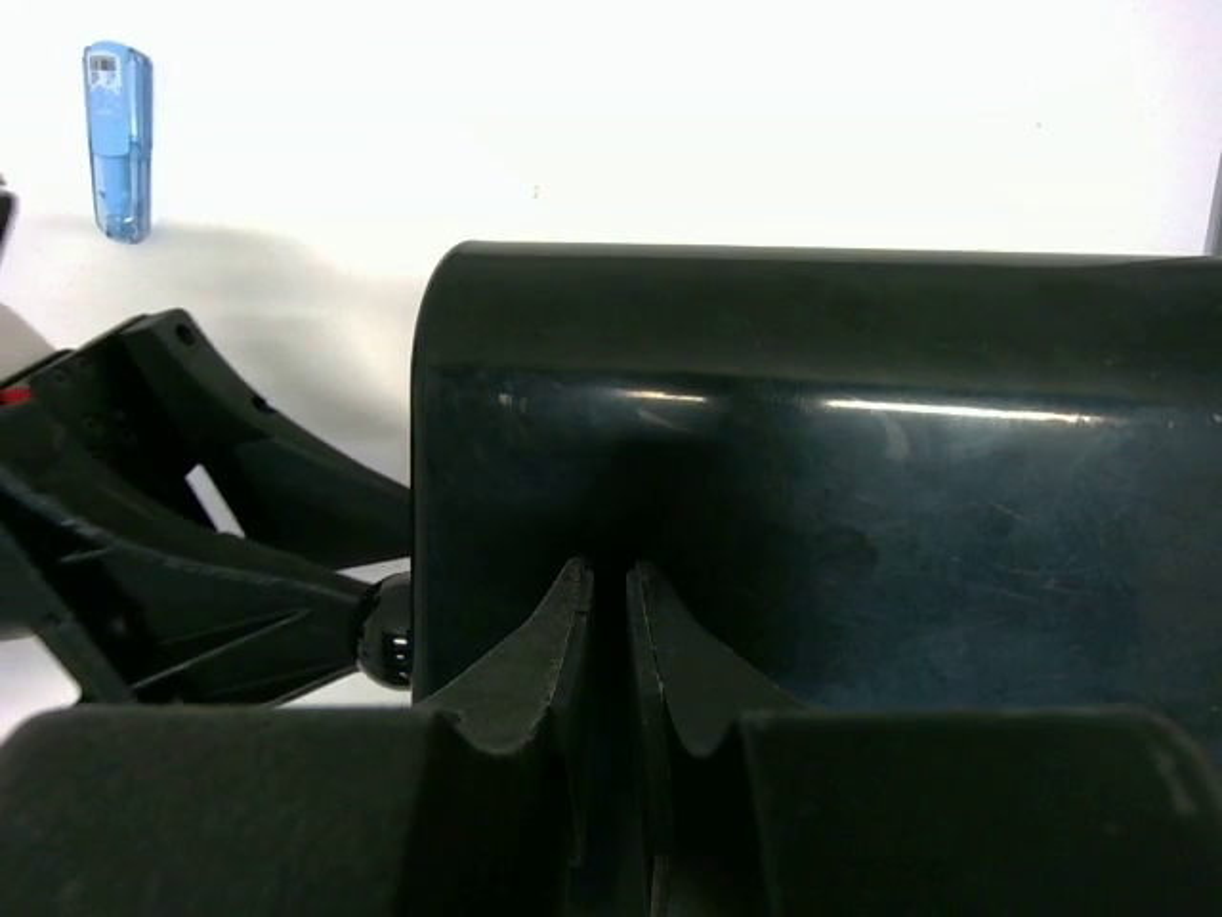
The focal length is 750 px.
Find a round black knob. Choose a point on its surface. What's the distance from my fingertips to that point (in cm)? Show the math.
Where the fingertips would meet: at (610, 577), depth ≈ 14.9 cm
Round black knob: at (384, 640), depth ≈ 18.6 cm
Ahead = object depth - fingertip depth = 18.6 - 14.9 = 3.7 cm
Right of the fingertips ≈ -5.7 cm
Down from the fingertips ≈ 2.1 cm
Straight-line distance = √(ahead² + right² + down²) = √(3.7² + (-5.7)² + 2.1²) = 7.1 cm
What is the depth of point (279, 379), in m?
0.348
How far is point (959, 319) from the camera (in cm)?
14.0
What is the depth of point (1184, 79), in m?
0.276
